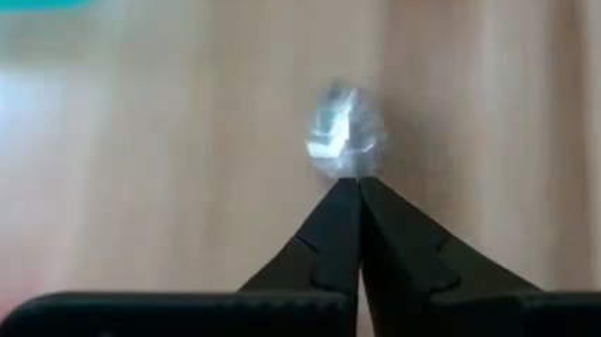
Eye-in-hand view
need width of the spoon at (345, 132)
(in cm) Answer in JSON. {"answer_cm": 3.3}
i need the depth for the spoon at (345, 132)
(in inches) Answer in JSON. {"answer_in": 7.5}
